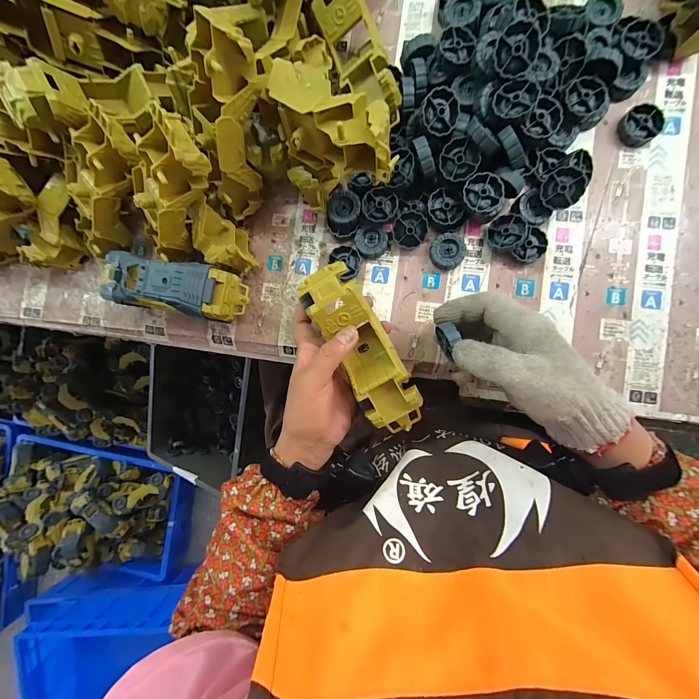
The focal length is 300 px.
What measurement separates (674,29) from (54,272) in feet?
2.598

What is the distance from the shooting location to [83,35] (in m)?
0.312

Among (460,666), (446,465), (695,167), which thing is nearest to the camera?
(460,666)

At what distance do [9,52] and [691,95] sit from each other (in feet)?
2.384

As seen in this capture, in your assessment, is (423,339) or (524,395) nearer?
(524,395)

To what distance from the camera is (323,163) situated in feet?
0.985

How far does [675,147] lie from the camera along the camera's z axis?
32.1 cm

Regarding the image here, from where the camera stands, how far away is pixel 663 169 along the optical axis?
32.2 cm

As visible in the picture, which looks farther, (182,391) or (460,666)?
(182,391)

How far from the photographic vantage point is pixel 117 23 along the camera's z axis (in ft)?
1.036

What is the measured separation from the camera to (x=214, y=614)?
0.887 ft

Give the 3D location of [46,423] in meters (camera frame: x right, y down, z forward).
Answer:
(-0.933, 0.228, 0.927)

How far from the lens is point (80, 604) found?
1.031m

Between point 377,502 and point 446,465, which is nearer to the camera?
point 377,502

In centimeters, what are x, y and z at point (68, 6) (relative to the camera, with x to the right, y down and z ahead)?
(-27.4, -33.4, 29.3)

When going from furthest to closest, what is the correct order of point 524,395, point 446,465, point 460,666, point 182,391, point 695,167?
1. point 182,391
2. point 695,167
3. point 446,465
4. point 524,395
5. point 460,666

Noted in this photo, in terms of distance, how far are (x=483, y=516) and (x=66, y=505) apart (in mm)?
1272

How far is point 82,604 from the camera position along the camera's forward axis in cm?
103.0

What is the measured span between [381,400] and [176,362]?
2.759 ft

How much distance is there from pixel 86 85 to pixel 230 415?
0.806 metres

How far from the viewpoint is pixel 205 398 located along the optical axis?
930 mm

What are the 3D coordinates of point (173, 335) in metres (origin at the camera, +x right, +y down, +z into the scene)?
(-0.235, -0.018, 0.401)

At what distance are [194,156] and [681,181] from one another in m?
0.496
